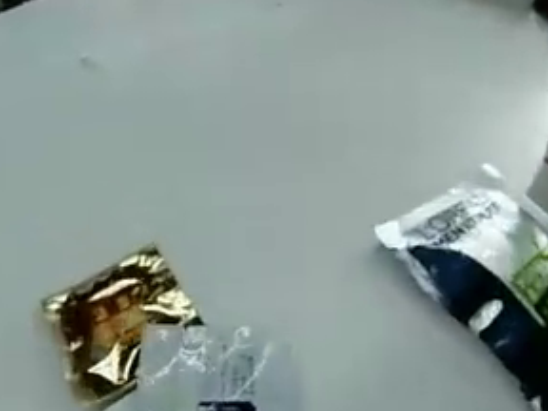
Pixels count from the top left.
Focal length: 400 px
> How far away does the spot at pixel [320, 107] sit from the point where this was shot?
Somewhere near 28.5 centimetres.
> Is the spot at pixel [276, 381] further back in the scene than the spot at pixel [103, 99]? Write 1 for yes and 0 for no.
0
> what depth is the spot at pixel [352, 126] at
About 26.9 centimetres from the camera.
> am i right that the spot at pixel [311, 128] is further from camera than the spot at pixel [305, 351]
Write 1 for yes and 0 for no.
1
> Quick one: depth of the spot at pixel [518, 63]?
41.9 centimetres, roughly.
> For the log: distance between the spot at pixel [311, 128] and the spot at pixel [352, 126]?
About 2.9 centimetres.
